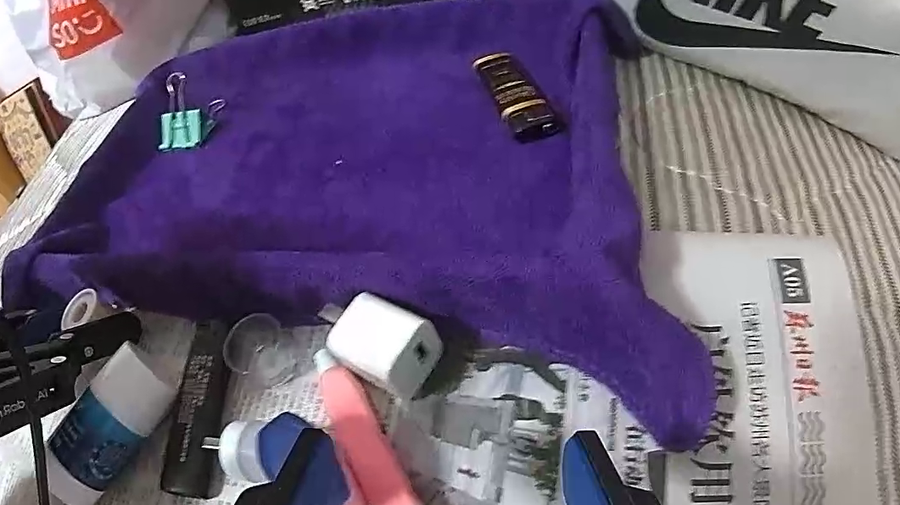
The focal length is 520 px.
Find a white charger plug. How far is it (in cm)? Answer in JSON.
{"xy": [385, 347], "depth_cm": 17.2}
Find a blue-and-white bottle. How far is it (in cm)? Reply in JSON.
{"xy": [112, 419], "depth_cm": 17.8}
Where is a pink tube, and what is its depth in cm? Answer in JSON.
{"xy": [366, 453], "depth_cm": 16.9}
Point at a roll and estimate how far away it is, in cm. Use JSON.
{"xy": [82, 309], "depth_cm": 22.3}
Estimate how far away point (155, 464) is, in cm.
19.4
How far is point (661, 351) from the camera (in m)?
0.147
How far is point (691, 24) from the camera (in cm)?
22.5
